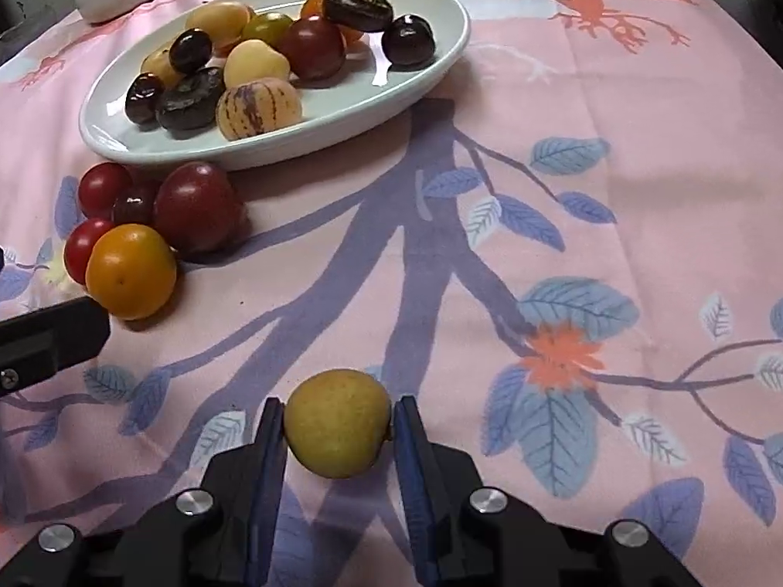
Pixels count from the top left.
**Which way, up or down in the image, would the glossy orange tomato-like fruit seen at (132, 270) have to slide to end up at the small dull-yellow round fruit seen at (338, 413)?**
down

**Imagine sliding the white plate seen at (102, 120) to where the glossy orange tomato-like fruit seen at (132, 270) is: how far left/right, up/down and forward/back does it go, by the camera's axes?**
right by 7.7 centimetres, down by 10.4 centimetres, back by 9.9 centimetres

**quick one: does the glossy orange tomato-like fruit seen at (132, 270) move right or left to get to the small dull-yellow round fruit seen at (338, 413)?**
right

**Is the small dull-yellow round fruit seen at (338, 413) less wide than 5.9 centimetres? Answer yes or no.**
yes

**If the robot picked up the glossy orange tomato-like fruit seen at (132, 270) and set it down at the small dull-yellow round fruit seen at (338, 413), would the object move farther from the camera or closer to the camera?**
closer

